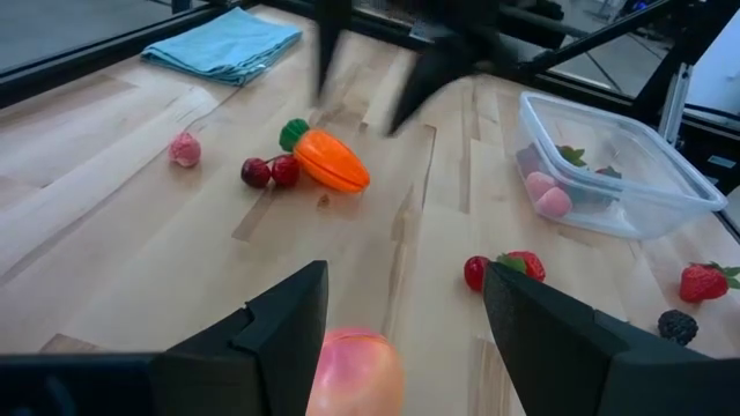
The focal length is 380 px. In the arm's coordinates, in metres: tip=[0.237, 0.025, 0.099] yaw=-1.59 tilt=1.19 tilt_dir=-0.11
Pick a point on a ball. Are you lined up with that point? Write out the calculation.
Ball: at (355, 370)
Going straight down, the gripper lands at: (348, 409)
Error right in the image ≈ 0.002 m
Error up in the image ≈ 0.016 m
Image right, in the arm's axes = (cos(yaw), sin(yaw)) = (cos(-1.59), sin(-1.59)) = (-0.019, -1.000)
Image up, in the arm's axes = (-sin(yaw), cos(yaw)) = (1.000, -0.019)
Move = error right × image right + error up × image up = 0.002 × (-0.019, -1.000) + 0.016 × (1.000, -0.019) = (0.016, -0.002) m
Target = tip + move = (0.237, 0.025) + (0.016, -0.002) = (0.253, 0.023) m
Length of the move = √(0.016² + (-0.002)²) = 0.016 m
Lined up (within 0.02 m)? 0.016 < 0.02, so yes
